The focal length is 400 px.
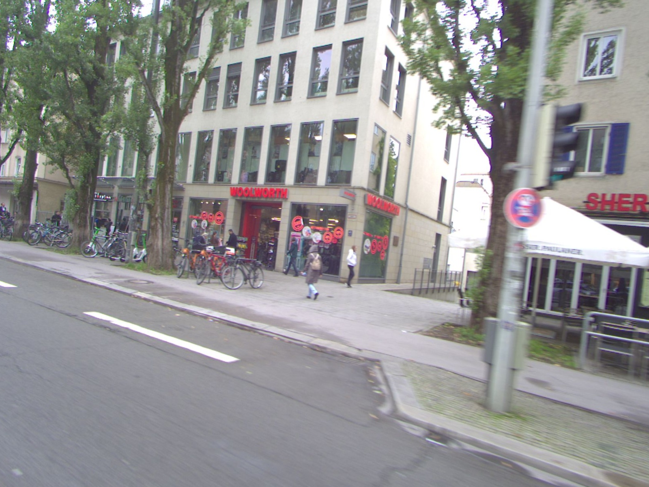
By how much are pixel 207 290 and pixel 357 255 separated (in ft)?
28.1

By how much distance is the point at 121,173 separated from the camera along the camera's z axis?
92.8ft

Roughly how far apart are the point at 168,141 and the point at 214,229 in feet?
29.9

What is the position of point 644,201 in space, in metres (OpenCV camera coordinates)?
(9.30, -1.16, 11.73)

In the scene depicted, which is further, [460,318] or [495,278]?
[460,318]

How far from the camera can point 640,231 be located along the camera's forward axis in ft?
41.2

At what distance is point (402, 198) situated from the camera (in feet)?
73.5

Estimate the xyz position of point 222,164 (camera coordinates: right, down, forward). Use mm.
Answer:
(-6193, -4622, 24450)

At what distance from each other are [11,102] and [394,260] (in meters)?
21.7

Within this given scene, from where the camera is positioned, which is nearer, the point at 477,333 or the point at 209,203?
the point at 477,333

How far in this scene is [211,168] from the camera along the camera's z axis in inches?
919

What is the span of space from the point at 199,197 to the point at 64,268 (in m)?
11.9

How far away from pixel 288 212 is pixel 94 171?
29.3ft

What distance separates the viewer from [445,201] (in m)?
29.3

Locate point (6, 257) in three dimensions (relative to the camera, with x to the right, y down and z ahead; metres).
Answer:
(-10.66, 0.47, 13.36)

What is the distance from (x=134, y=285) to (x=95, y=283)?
104 centimetres

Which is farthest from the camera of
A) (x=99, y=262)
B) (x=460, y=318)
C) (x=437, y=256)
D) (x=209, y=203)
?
(x=437, y=256)

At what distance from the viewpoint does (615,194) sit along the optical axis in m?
13.0

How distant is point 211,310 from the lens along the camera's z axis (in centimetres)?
846

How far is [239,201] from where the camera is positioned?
22.3m

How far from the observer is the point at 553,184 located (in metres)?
4.23

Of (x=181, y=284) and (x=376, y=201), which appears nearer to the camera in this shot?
(x=181, y=284)

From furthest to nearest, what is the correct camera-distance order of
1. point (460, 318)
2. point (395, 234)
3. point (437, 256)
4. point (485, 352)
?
1. point (437, 256)
2. point (395, 234)
3. point (460, 318)
4. point (485, 352)
